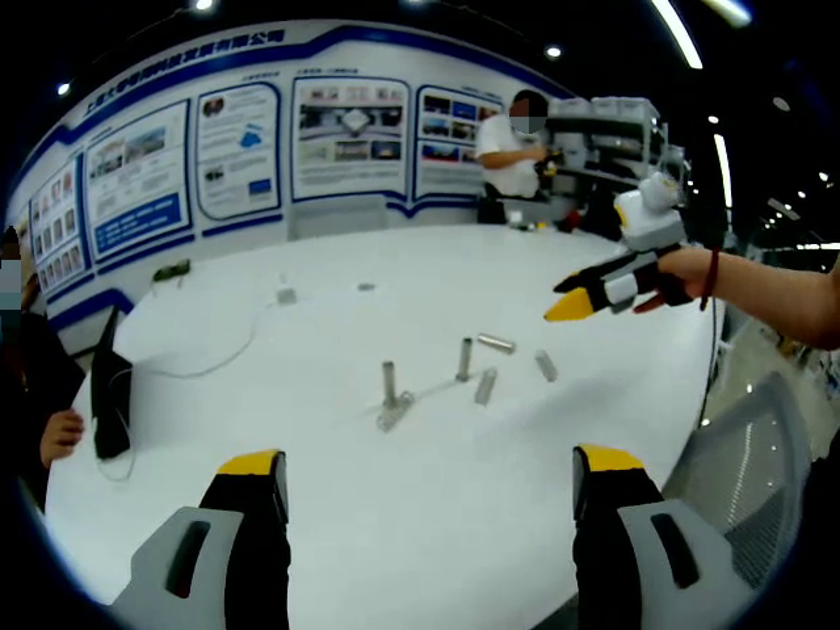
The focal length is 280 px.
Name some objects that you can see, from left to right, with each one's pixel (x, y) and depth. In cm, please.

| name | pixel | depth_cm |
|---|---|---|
| metal cylinder | [387, 368] | 27.0 |
| metal cylinder | [466, 345] | 31.5 |
| metal cylinder | [488, 378] | 34.4 |
| metal cylinder | [505, 347] | 39.5 |
| metal cylinder | [545, 364] | 35.9 |
| small white box | [574, 106] | 176.7 |

